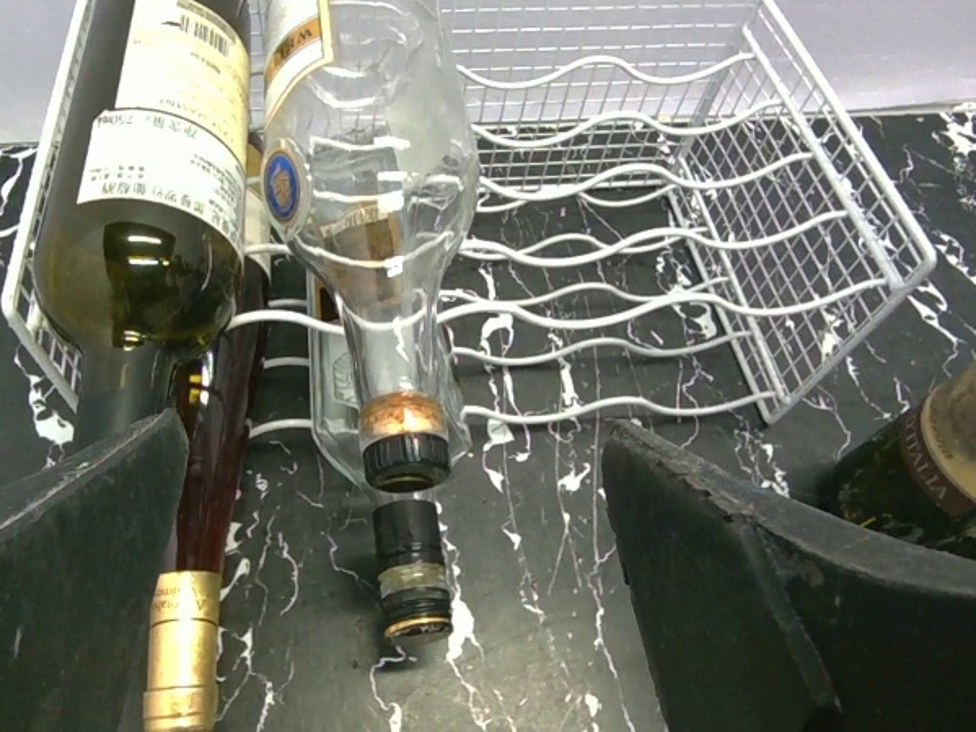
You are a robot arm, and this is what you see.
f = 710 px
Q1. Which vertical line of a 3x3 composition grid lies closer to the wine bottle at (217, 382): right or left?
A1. left

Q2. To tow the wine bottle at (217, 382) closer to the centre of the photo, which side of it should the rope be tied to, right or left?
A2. right

